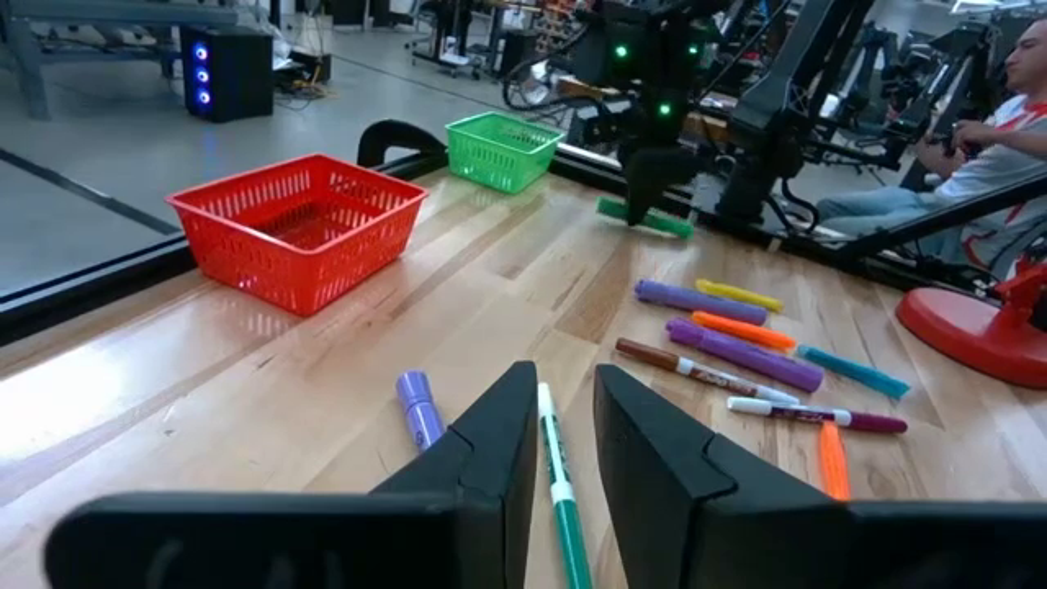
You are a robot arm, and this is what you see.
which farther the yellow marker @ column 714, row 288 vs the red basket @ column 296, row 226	yellow marker
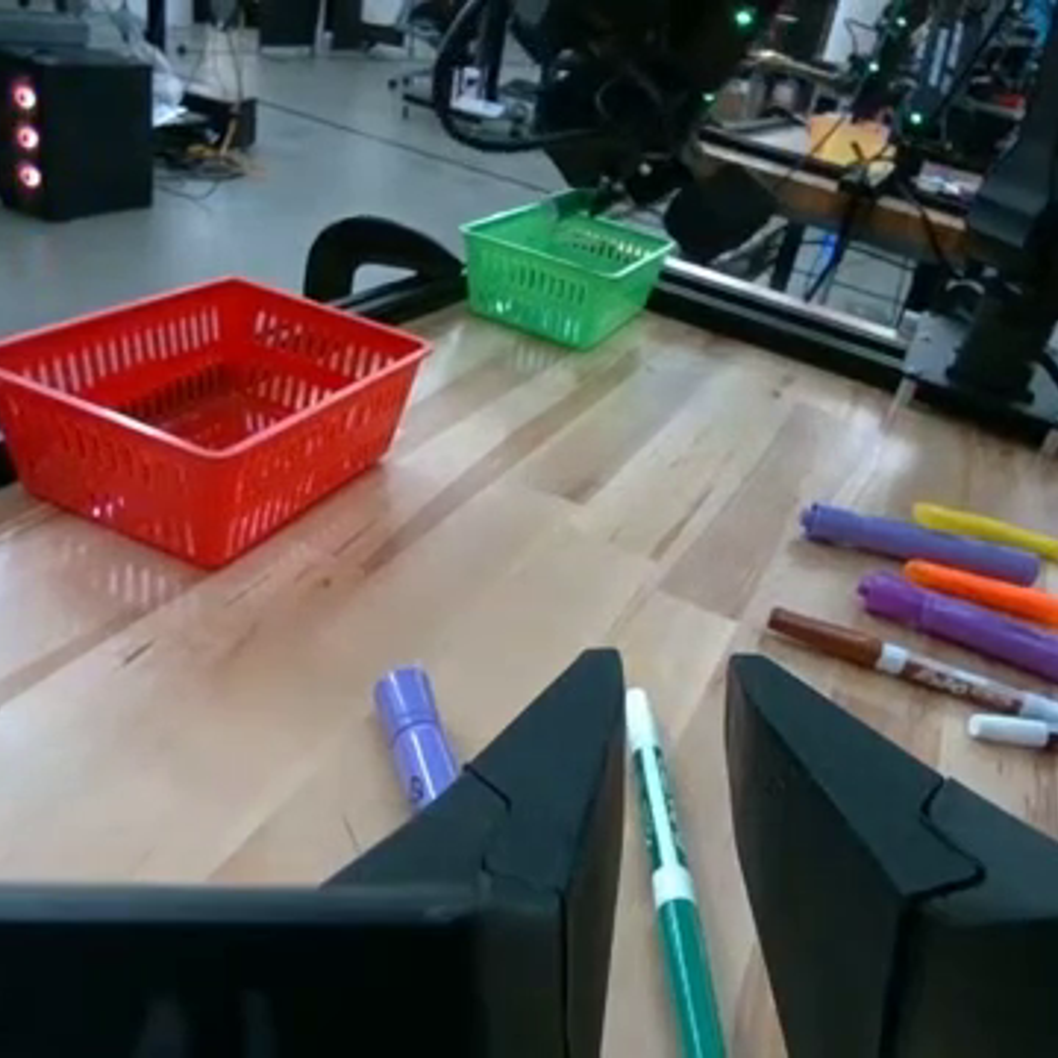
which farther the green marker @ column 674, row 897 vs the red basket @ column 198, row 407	red basket
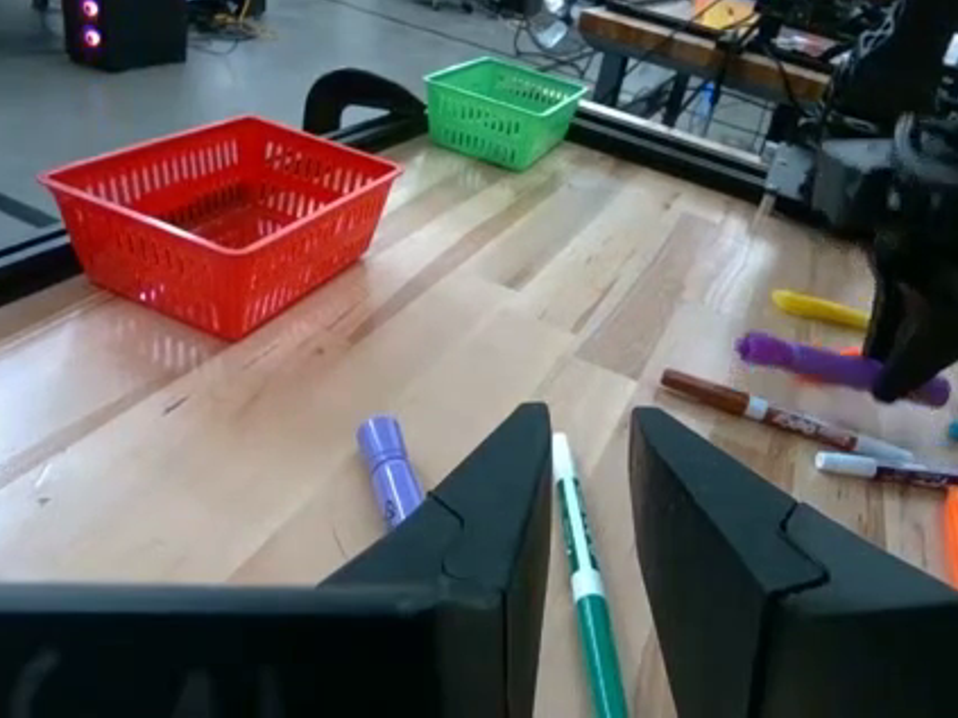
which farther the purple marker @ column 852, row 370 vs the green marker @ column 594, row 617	purple marker
